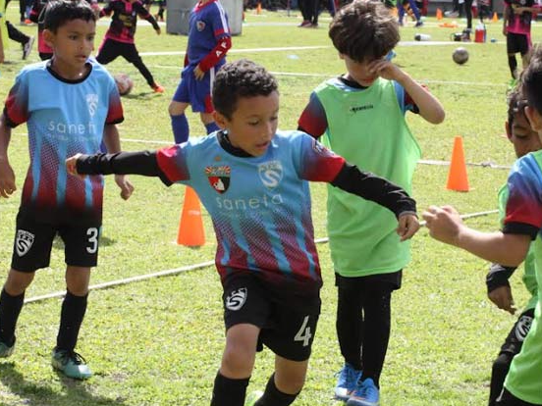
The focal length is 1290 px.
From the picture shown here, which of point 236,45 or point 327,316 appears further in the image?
point 236,45

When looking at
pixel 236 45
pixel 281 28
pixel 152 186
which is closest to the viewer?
pixel 152 186

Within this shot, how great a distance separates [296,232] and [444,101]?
500 inches

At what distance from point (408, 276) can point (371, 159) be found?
2495mm

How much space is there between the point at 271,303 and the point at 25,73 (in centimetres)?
215

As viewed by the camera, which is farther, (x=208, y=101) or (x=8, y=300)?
(x=208, y=101)

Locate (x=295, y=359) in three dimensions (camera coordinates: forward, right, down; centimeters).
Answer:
(486, 9, 59)

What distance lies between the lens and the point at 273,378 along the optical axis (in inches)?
196

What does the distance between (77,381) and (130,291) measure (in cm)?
167

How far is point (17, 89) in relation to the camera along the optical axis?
6.23 metres

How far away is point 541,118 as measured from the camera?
3.89 meters

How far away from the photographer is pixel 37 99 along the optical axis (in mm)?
6176

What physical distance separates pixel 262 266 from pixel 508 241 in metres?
1.31

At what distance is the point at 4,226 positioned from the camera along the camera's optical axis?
947 centimetres

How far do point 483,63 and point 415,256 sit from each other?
620 inches

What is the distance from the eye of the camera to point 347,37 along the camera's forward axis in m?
5.65

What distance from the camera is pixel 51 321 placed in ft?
23.1

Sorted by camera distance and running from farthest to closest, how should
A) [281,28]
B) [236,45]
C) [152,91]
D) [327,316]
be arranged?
[281,28], [236,45], [152,91], [327,316]

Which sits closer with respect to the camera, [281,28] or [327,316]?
[327,316]

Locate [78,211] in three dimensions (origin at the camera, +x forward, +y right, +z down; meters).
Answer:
(6.22, -0.93, 0.04)

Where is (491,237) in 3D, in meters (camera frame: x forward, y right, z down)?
(3.72, 0.64, 0.10)

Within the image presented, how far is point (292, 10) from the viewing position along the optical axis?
4220 centimetres

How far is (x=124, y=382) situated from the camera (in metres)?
6.04
